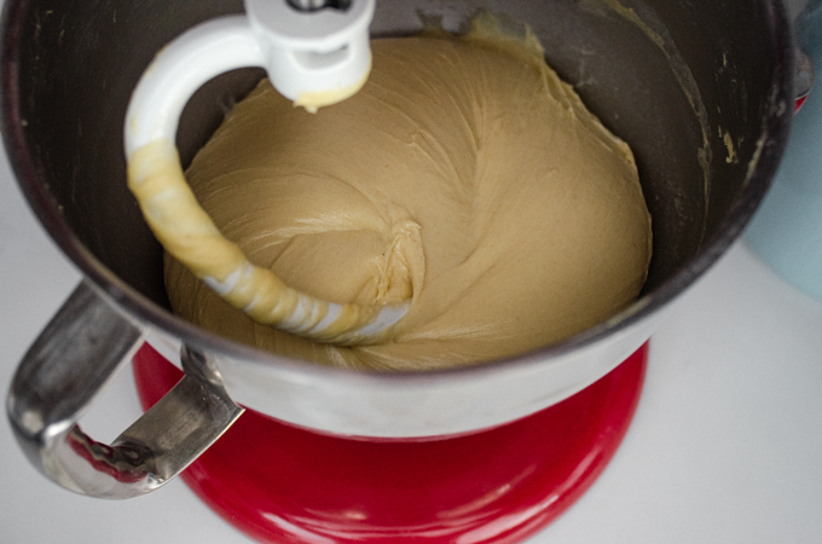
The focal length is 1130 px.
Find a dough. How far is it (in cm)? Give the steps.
Pixel: (427, 207)
Opposite edges: (206, 210), (644, 203)
Size in pixels = sqrt((644 - 206)^2 + (210 - 203)^2) = 438 px
Actual size: about 15.5 cm
Depth = focal length * actual size / size in pixels = 1130 * 15.5 / 438 = 40.0 cm
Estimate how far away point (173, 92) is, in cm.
28.7
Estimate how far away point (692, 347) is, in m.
0.418
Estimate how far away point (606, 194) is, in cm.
40.9
